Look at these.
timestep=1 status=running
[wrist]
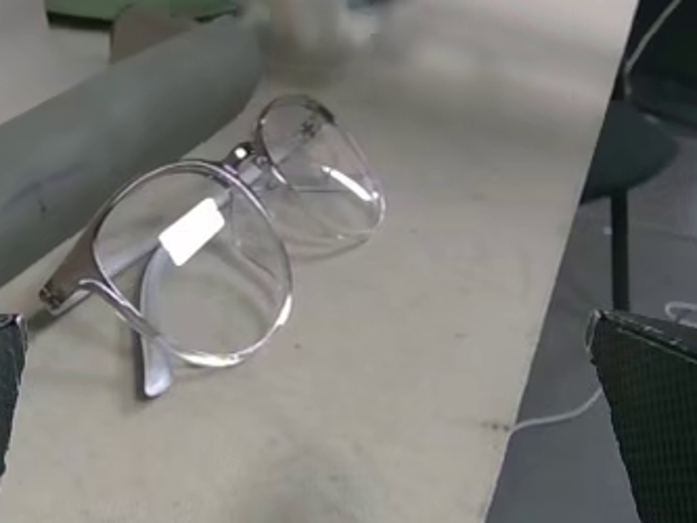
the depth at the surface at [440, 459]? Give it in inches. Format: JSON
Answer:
{"estimate_in": 6.5}
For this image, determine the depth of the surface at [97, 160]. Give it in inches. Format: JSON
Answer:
{"estimate_in": 7.6}
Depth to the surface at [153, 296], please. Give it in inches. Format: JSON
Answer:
{"estimate_in": 7.2}
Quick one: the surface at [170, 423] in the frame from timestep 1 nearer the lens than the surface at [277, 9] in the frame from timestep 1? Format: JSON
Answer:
{"estimate": true}
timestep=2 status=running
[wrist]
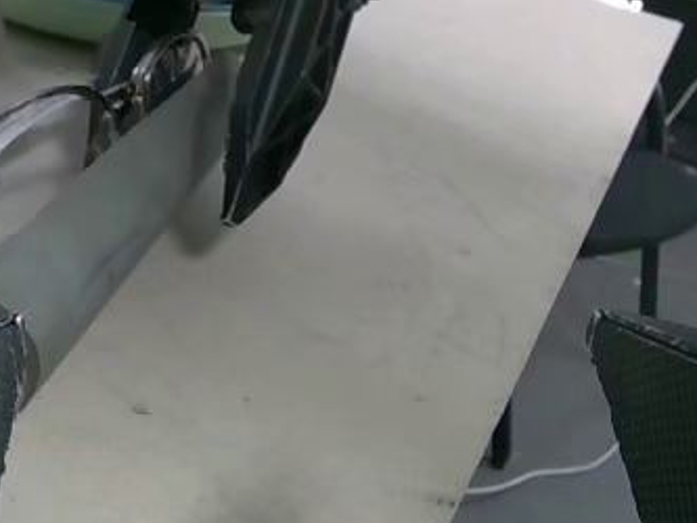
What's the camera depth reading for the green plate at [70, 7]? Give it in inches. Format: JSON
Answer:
{"estimate_in": 11.6}
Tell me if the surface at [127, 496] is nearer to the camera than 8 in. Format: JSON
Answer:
{"estimate": true}
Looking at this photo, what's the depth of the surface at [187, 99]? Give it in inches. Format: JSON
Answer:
{"estimate_in": 8.9}
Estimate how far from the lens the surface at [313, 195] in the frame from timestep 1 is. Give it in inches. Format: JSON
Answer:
{"estimate_in": 9.6}
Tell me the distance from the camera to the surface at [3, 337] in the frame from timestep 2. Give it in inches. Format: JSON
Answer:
{"estimate_in": 3.5}
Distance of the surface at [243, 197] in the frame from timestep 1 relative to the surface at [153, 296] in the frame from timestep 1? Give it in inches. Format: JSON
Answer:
{"estimate_in": 2.2}
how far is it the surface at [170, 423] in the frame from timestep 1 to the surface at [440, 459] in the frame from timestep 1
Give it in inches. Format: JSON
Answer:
{"estimate_in": 2.1}
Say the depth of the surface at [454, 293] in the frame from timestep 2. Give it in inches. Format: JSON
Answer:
{"estimate_in": 9.4}
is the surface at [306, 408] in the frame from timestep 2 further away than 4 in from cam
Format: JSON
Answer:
{"estimate": true}
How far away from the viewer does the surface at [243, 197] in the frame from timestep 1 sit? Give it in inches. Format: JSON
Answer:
{"estimate_in": 9.1}
